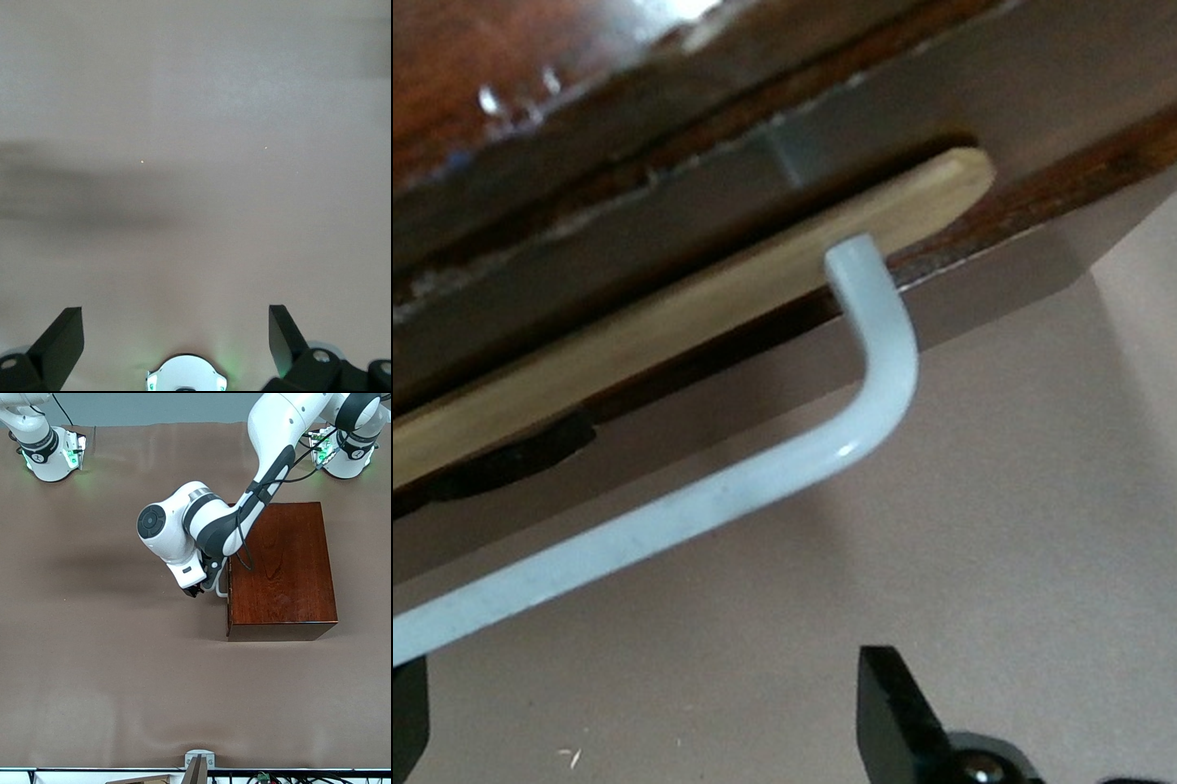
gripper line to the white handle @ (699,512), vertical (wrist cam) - 0.05 metres up
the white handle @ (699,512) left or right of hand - Right
